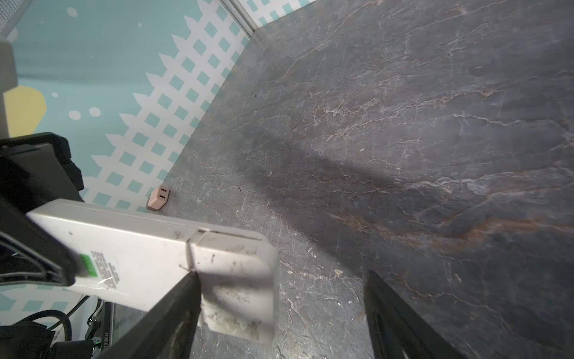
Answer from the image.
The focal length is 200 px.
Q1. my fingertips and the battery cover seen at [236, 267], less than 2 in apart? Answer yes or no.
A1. yes

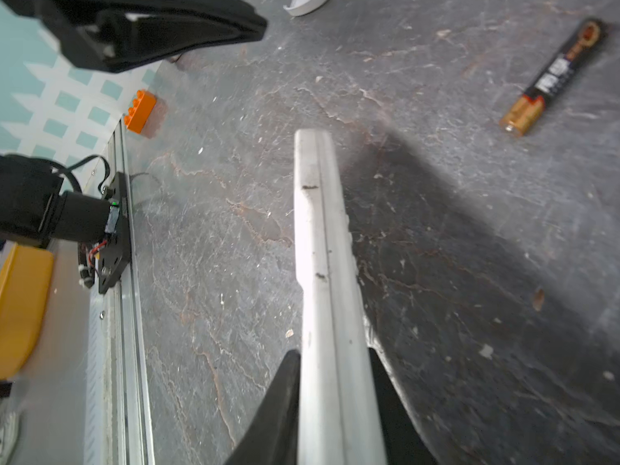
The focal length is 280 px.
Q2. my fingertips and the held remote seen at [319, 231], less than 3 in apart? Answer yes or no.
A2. yes

